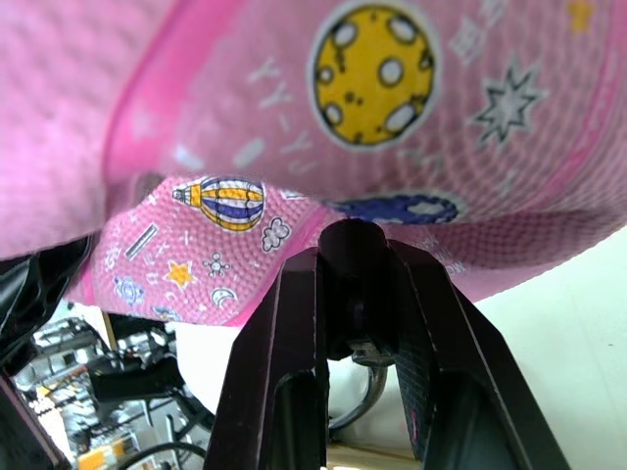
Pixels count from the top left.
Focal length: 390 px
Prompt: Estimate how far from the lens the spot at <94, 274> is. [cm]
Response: Approximately 12.5 centimetres

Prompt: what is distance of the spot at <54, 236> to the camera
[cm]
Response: Approximately 6.3 centimetres

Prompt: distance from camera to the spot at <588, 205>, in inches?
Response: Approximately 2.7 inches

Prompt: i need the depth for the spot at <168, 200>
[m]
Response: Approximately 0.120 metres

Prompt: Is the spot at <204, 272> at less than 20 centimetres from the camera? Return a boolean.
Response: True

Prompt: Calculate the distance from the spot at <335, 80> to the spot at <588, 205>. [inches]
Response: Approximately 2.1 inches

